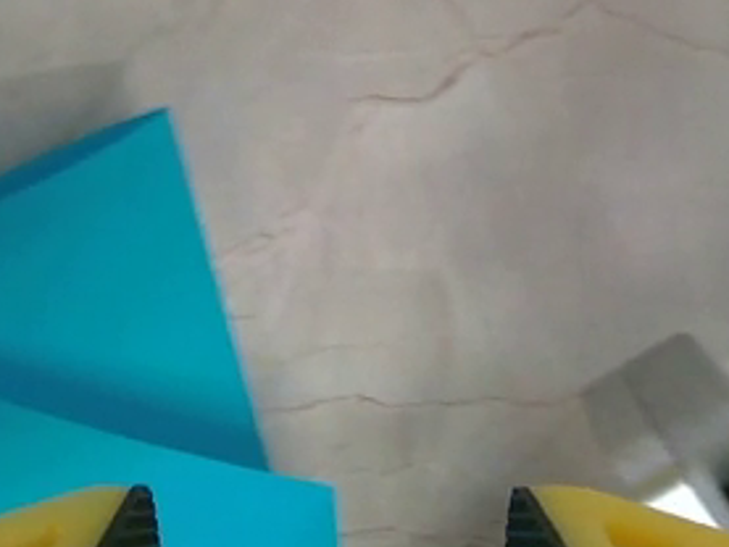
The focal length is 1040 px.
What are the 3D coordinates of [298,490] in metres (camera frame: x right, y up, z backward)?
(-0.011, -0.035, -0.172)

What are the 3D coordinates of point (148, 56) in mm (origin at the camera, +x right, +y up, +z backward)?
(-30, 30, -139)

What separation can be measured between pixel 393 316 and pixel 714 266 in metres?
0.115

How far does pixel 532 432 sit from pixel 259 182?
92 millimetres

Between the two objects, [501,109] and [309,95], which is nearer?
[309,95]

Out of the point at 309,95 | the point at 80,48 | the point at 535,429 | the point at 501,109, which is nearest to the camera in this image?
the point at 80,48

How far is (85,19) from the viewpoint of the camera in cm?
13.1

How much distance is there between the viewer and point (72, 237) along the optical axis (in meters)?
0.133

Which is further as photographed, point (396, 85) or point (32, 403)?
point (396, 85)

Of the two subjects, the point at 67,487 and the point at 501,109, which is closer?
the point at 67,487

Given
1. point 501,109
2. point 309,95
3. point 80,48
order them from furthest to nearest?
point 501,109 → point 309,95 → point 80,48

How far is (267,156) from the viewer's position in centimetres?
15.7

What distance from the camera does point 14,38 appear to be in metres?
0.125

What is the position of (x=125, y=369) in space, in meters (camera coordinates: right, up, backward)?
(-0.033, -0.013, -0.143)

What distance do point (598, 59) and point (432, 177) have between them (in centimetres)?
5.4

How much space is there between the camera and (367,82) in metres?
0.168

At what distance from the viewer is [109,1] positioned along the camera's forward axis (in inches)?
5.24

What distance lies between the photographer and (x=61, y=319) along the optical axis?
13.4 centimetres

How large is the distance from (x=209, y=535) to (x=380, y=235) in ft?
0.181

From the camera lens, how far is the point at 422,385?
19.1cm

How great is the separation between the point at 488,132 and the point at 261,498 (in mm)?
77

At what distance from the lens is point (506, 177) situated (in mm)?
198
